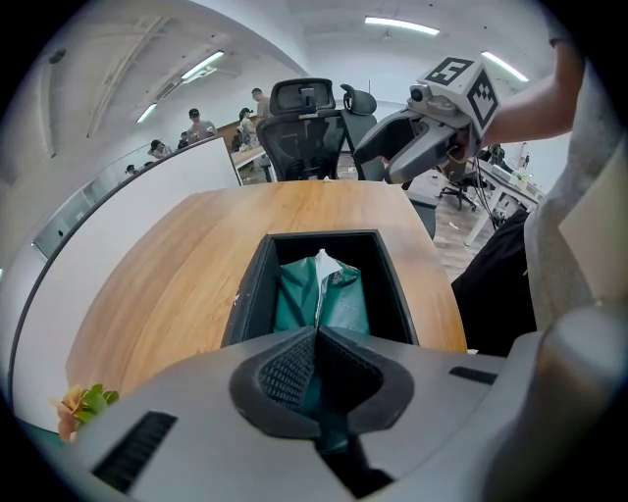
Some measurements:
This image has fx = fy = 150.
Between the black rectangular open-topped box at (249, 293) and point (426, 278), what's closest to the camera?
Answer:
The black rectangular open-topped box at (249, 293).
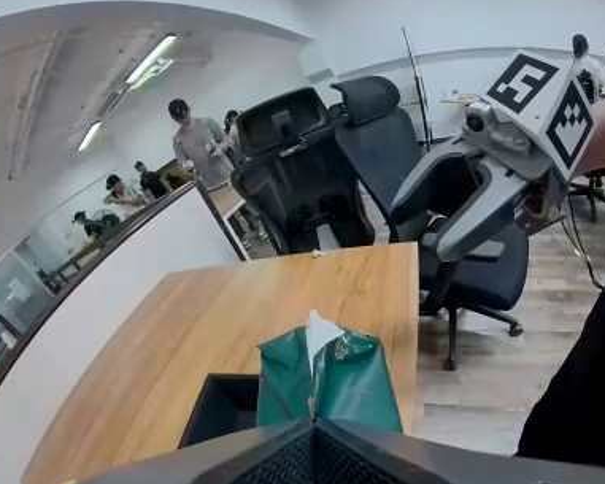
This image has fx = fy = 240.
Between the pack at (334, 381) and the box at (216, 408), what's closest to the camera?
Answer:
The pack.
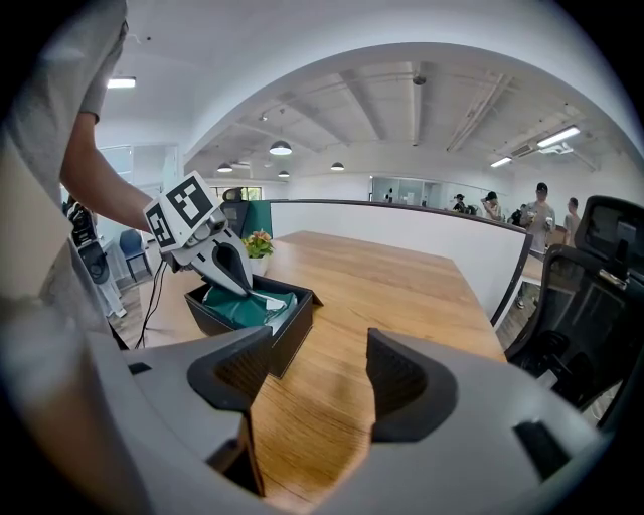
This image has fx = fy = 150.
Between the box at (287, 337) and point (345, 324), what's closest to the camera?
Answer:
The box at (287, 337).
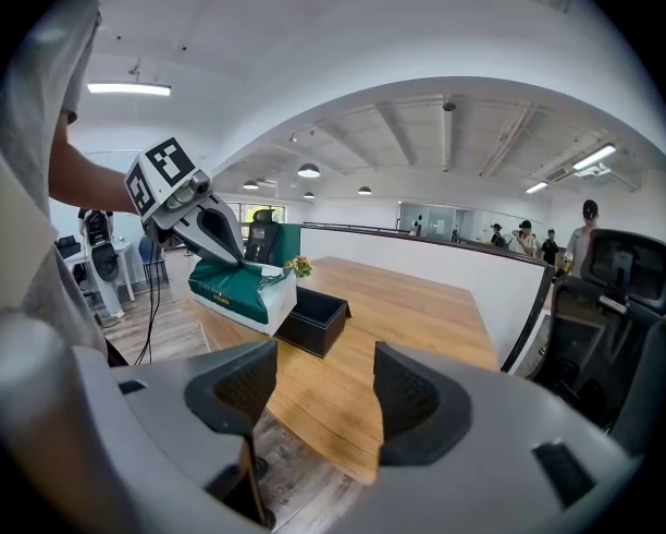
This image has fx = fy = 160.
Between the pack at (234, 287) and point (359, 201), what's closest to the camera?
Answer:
The pack at (234, 287).
